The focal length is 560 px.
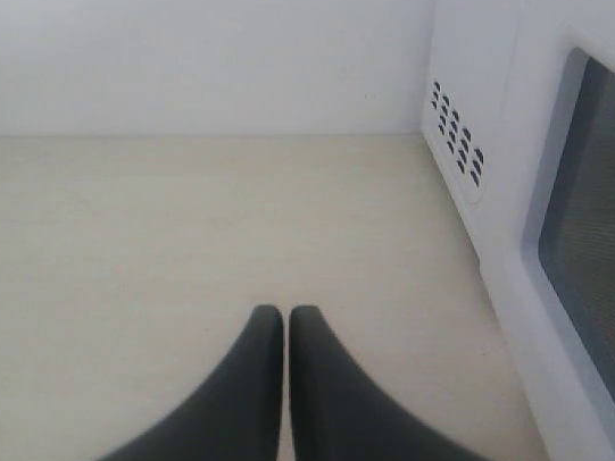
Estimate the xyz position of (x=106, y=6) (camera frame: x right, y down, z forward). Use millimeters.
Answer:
(-206, -230, 569)

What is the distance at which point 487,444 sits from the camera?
32.1 centimetres

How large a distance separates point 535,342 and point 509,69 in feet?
0.583

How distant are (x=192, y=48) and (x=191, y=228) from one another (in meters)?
0.216

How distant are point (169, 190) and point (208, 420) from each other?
514mm

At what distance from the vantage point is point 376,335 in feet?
1.286

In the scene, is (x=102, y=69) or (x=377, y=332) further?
(x=102, y=69)

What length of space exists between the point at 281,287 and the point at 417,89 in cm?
31.8

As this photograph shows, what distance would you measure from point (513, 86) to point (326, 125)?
1.009 feet

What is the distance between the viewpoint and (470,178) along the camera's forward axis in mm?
463

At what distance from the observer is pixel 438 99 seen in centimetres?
57.0

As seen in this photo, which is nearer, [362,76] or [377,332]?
[377,332]

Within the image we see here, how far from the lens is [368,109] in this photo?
0.645m

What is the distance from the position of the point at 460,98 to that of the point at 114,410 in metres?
0.368

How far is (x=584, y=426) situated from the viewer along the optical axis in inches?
10.49

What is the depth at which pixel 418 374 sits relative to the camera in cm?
36.3

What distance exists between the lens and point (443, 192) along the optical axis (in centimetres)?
55.9

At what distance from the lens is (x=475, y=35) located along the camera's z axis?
0.448m

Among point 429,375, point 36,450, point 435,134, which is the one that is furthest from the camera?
point 435,134

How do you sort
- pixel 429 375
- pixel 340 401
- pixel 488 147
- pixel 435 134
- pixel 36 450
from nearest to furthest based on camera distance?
pixel 340 401, pixel 36 450, pixel 429 375, pixel 488 147, pixel 435 134

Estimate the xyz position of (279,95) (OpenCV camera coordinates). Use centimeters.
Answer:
(-3.2, -15.3, 63.1)

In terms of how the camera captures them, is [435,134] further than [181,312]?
Yes

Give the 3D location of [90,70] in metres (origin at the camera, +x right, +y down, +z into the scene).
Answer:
(-0.239, -0.176, 0.609)
